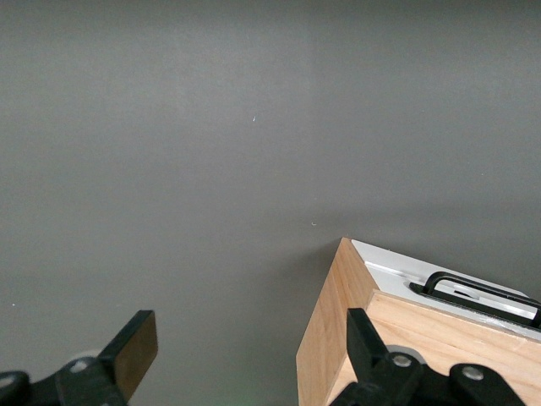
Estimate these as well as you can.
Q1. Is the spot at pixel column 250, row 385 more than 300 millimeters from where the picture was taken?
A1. Yes.

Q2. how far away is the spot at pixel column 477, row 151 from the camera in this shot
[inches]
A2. 21 inches.

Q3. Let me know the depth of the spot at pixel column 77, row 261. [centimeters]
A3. 61 centimeters.

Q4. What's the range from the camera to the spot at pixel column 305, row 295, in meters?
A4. 0.61 meters.

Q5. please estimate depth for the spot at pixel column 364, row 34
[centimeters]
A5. 51 centimeters.

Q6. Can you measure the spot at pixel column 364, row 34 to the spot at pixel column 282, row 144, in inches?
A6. 8 inches.

